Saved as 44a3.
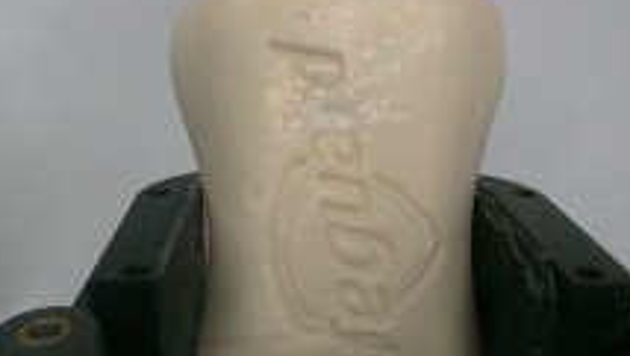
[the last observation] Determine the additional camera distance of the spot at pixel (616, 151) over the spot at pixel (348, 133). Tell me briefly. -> by 4.6 in
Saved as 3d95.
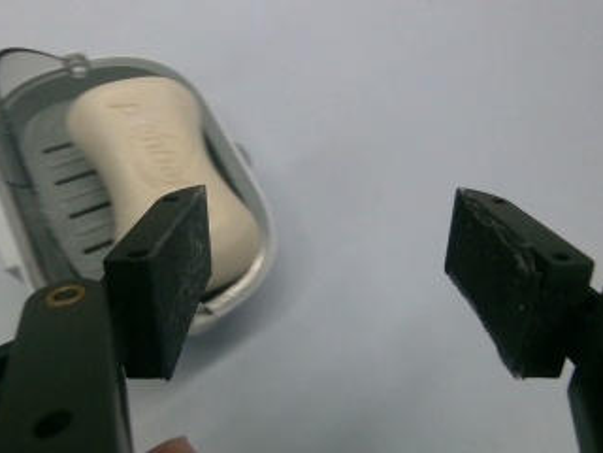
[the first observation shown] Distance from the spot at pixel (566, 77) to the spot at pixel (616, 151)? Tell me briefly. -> Somewhere around 1.1 in.
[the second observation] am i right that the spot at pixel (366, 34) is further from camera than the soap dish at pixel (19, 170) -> yes
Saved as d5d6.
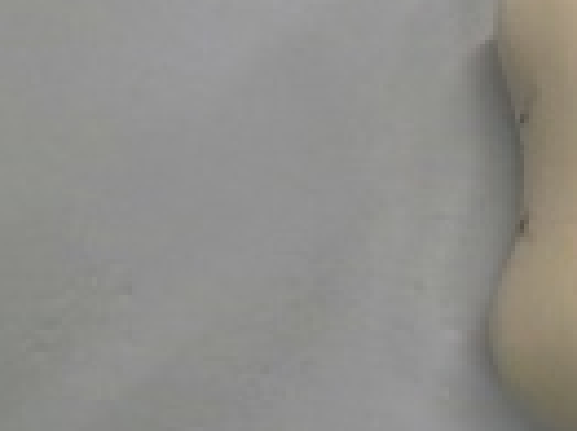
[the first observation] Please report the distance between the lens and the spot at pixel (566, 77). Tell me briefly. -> About 8.0 in from the camera.
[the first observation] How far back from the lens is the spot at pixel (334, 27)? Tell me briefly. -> It's roughly 3.2 in from the lens.
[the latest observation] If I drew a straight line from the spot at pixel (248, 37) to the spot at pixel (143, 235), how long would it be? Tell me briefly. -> Somewhere around 1.9 in.
